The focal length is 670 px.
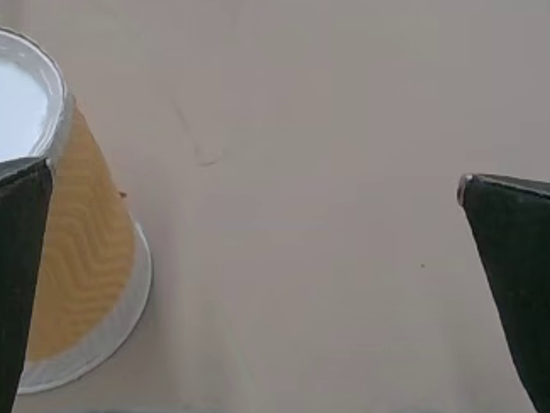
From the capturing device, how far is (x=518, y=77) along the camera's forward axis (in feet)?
0.876

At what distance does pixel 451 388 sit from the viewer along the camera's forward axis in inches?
7.82

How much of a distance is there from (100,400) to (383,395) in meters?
0.080

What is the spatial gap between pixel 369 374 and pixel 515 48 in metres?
0.152

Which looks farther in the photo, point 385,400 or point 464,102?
point 464,102

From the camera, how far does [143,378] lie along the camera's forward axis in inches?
7.72

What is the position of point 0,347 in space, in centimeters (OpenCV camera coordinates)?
(-3.1, 1.6, 7.6)

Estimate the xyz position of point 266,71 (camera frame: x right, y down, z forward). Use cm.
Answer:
(-0.3, -5.3, 26.3)

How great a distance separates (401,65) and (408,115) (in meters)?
0.026

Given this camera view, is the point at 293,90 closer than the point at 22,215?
No

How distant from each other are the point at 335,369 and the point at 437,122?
103 millimetres

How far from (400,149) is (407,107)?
0.068ft

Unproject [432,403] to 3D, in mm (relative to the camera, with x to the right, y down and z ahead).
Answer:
(43, 54, 196)

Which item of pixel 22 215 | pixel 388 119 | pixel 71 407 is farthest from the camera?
pixel 388 119

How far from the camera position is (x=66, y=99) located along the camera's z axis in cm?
14.7

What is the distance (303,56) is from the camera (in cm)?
26.8

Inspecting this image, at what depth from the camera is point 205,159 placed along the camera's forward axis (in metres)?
0.239

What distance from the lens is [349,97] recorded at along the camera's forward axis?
10.14 inches

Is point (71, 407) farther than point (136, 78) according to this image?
No

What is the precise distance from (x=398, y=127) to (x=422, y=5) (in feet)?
0.228

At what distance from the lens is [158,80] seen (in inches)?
10.14

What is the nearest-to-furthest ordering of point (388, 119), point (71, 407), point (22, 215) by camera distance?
point (22, 215)
point (71, 407)
point (388, 119)

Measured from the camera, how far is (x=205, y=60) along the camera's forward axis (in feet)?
0.868
